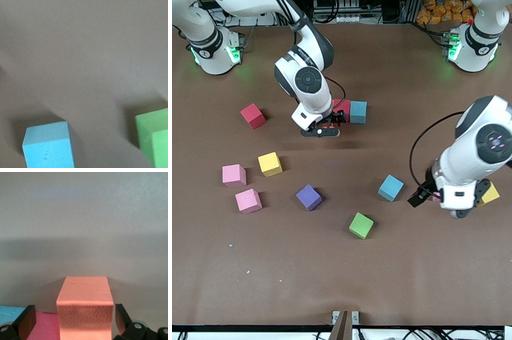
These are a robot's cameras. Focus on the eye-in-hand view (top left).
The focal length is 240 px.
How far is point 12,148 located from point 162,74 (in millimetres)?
251

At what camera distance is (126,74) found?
0.36 m

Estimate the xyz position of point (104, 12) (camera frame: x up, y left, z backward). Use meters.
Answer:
(0.095, -0.027, -0.335)

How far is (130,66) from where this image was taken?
1.172ft

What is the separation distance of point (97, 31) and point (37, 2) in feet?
0.29

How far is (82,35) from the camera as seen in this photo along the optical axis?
338 mm

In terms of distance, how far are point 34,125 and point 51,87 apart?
0.215 ft

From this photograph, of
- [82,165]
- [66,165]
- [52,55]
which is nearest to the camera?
[66,165]

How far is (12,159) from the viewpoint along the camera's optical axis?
369 mm

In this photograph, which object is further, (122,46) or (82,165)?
(82,165)

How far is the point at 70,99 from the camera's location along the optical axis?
14.08 inches

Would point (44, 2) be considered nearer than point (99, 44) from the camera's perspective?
Yes

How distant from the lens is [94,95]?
36.1cm

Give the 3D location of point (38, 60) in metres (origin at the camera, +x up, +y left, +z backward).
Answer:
(0.032, 0.064, -0.338)

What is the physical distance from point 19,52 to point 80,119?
133 mm

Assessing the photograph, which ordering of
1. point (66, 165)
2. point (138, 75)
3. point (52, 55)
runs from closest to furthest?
1. point (66, 165)
2. point (52, 55)
3. point (138, 75)

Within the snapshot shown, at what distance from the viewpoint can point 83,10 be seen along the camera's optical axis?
33.0 cm

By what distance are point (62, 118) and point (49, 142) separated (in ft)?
0.21

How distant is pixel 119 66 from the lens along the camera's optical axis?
1.165ft

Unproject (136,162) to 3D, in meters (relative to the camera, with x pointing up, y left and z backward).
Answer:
(-0.127, -0.084, -0.398)

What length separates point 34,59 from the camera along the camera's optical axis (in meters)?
0.34

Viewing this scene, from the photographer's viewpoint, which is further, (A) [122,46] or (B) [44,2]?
(A) [122,46]

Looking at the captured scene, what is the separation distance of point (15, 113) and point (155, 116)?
204 mm
